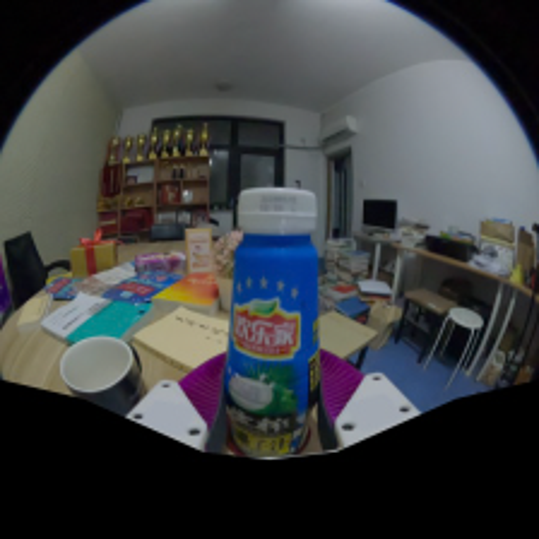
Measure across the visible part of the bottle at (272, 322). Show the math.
Actual size ≈ 4.0 cm
Endpoints: (232, 322), (316, 322)
Apparent size = 316 - 232 = 84 px
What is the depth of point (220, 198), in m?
3.209
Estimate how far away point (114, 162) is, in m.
2.186
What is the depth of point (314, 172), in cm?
357.9
